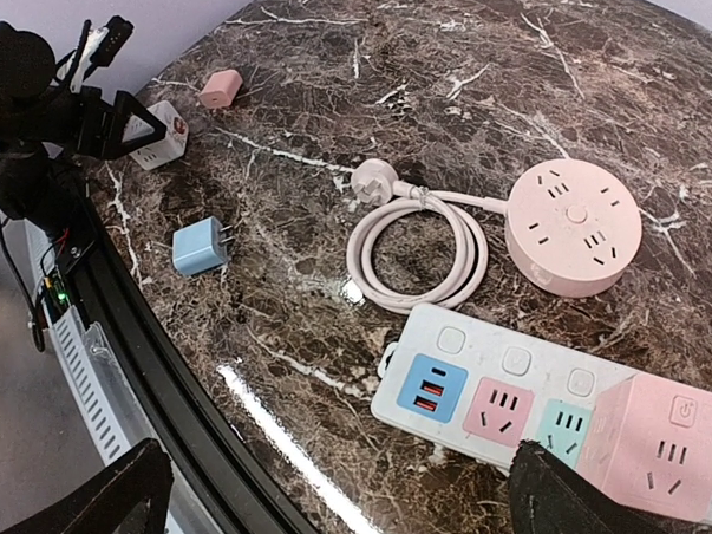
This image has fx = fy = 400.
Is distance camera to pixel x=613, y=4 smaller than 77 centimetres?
Yes
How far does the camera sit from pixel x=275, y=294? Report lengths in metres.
About 0.318 metres
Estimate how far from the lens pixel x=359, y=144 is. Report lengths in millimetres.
About 367 millimetres
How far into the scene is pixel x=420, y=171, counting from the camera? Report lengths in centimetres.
About 33.5 centimetres
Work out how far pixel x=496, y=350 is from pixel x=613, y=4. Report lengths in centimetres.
About 49.9 centimetres
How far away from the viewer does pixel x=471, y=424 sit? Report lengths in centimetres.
About 21.1 centimetres
